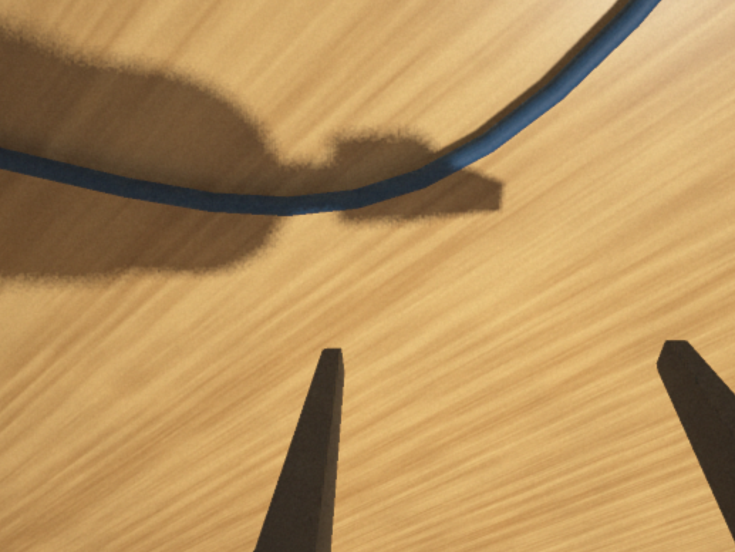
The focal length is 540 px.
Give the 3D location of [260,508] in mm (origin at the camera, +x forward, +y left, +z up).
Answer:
(291, 57, -124)

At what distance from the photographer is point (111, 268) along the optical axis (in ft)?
0.614

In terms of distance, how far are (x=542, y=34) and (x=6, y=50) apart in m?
0.137

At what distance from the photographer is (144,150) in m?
0.159

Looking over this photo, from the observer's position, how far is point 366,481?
0.272 m

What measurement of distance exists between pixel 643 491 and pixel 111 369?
26.2 cm

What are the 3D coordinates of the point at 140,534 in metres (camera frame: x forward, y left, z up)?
(0.312, 0.128, -0.146)

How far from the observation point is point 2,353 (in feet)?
0.710

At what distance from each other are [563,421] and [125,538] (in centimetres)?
25.4

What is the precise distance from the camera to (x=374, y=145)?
6.10 inches

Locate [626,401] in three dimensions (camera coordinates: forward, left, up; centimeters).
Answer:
(22.7, -11.2, -5.4)

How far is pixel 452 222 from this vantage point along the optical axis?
17.1 centimetres

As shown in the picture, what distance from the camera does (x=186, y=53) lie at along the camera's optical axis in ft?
0.462

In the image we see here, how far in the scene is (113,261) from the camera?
7.29 inches

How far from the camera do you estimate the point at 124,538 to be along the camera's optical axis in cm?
31.5
